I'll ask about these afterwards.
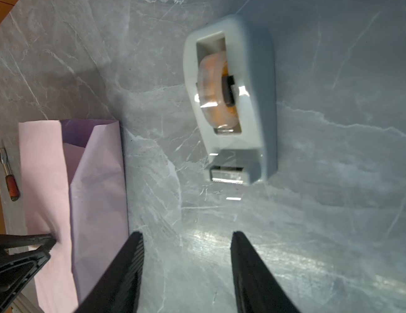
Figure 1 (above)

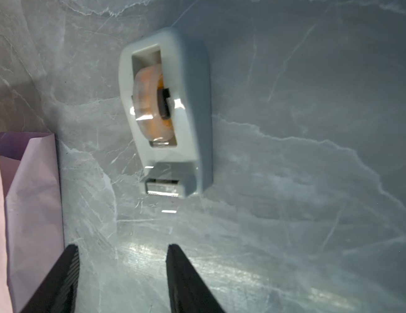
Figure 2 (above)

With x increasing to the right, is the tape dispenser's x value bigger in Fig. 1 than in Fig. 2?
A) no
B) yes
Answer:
B
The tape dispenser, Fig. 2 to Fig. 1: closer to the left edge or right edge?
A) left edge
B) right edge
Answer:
B
